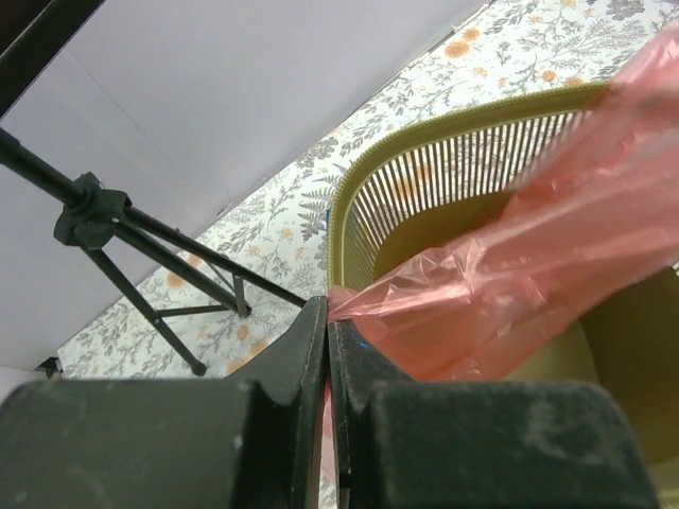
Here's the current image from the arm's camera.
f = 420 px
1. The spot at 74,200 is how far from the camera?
Approximately 33.0 cm.
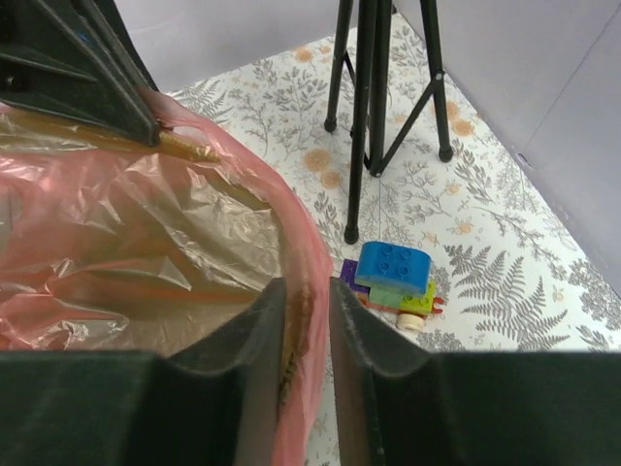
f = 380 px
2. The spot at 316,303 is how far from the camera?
Approximately 14.7 cm.
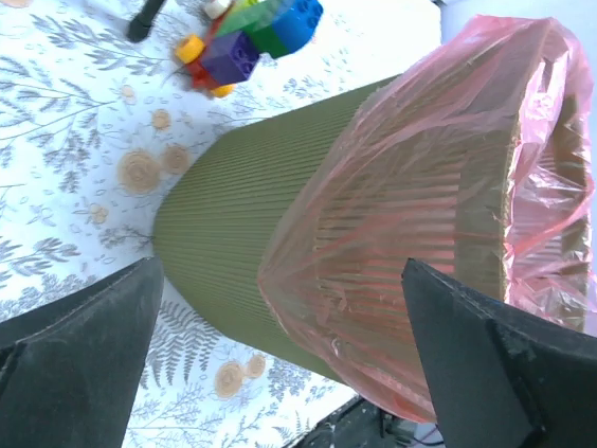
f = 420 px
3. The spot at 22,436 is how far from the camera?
Approximately 7.1 cm.
